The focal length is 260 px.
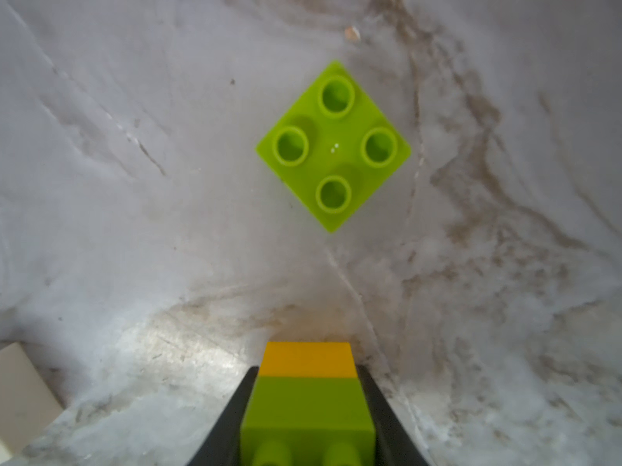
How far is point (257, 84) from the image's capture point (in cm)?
8.7

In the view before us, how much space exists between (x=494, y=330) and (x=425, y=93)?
0.09m

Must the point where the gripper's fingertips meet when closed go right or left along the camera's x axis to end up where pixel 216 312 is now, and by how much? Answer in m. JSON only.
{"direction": "left", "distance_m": 0.035}

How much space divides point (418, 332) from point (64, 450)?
0.15 m

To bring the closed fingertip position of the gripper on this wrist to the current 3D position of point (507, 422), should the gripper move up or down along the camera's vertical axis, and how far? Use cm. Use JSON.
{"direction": "down", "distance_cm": 2.1}

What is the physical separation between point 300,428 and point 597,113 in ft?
0.43

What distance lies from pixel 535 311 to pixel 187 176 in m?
0.14

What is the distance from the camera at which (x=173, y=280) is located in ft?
0.32

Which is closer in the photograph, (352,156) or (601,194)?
(352,156)

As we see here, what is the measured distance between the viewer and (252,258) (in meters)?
0.10

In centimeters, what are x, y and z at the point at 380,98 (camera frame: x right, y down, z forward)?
(2.3, -4.2, 8.8)

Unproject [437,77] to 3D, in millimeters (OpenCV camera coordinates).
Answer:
(42, -48, 87)

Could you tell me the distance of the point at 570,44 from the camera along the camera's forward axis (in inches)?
3.39

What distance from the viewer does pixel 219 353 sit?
3.98 inches

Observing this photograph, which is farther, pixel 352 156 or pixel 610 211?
pixel 610 211

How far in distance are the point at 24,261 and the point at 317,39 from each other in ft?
0.42

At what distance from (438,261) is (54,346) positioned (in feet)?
0.49

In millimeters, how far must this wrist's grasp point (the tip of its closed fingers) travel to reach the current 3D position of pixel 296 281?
34

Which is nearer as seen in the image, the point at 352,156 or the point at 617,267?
the point at 352,156

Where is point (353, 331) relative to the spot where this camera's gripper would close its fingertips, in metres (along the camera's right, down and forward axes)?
(0.017, -0.015, 0.005)

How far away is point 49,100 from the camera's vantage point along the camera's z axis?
8.7 cm

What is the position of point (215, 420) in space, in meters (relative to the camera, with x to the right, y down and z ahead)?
(-0.039, 0.070, 0.105)

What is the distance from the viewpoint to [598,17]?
8.5cm

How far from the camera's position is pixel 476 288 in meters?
0.10

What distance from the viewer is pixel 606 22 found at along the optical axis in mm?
85
